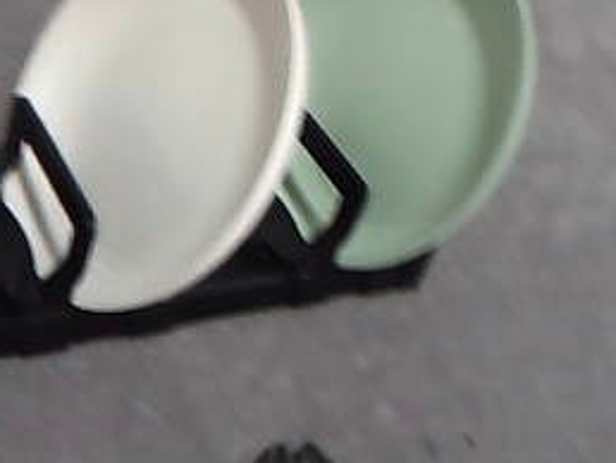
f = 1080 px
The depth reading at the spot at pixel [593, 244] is 75.3 centimeters.
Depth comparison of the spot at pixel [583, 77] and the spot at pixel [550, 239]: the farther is the spot at pixel [583, 77].
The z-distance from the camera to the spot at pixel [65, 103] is 58.4 centimeters.
